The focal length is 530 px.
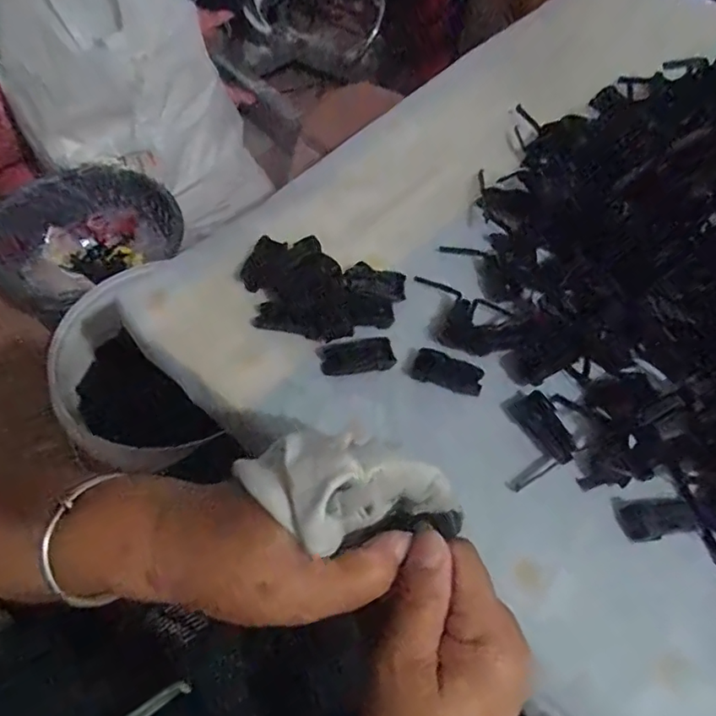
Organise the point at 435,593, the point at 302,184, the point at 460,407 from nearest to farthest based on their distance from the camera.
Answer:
the point at 435,593 → the point at 460,407 → the point at 302,184

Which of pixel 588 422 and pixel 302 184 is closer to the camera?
pixel 588 422

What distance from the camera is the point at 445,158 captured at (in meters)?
0.494

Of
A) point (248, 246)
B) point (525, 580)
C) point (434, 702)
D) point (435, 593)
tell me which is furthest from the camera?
point (248, 246)

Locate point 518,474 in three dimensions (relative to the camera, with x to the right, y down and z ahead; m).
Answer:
(0.101, 0.073, 0.333)

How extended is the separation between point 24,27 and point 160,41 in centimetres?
21.1

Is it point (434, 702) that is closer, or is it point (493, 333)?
point (434, 702)

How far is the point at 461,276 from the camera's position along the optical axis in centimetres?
41.7

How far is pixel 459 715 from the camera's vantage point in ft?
0.643

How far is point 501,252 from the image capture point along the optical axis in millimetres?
436

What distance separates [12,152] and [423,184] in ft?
2.818

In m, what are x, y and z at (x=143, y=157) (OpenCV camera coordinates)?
(-0.345, -0.322, 0.851)

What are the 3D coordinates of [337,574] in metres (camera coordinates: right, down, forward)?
(-0.008, 0.088, 0.214)

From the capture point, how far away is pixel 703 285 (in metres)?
0.385

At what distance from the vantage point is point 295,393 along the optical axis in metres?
0.353

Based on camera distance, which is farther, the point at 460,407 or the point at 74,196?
the point at 74,196

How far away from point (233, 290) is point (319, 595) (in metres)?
0.248

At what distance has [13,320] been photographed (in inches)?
34.24

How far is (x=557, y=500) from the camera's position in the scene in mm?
326

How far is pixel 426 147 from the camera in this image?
498 mm

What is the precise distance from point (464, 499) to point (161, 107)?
0.794m

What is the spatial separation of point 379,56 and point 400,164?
1278 millimetres

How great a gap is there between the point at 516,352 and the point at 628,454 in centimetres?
9.8
